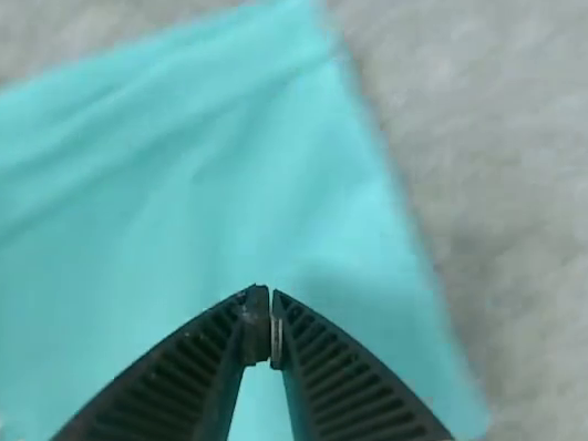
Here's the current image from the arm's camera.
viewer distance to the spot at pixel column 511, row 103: 7 in
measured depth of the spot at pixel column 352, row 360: 4 in
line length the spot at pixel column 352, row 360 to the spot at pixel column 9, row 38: 6 in
